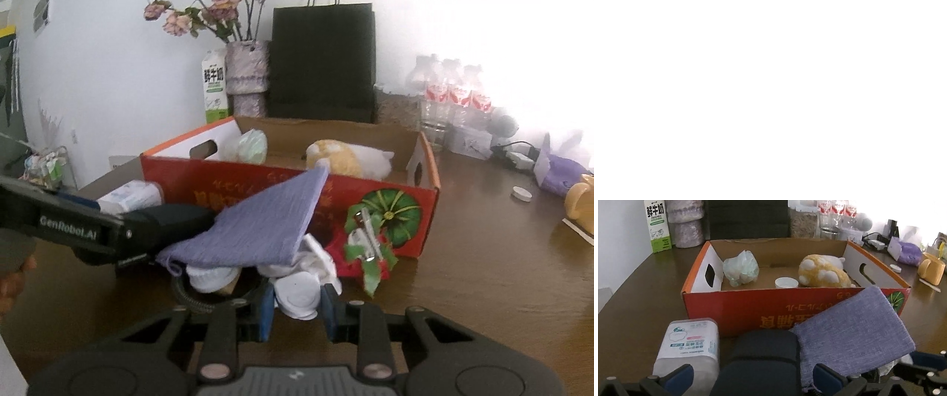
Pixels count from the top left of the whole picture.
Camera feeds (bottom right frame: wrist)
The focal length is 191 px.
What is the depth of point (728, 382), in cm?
14.5
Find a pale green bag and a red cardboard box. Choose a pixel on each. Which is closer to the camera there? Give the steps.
Pale green bag: pixel (741, 269), depth ~ 32.5 cm
Red cardboard box: pixel (730, 311), depth ~ 23.2 cm
Depths: 23.2 < 32.5
Closer: red cardboard box
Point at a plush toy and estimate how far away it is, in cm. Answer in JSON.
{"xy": [822, 271], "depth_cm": 30.6}
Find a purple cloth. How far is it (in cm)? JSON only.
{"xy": [852, 337], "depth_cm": 18.7}
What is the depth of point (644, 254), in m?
0.688
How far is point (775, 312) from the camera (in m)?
0.235
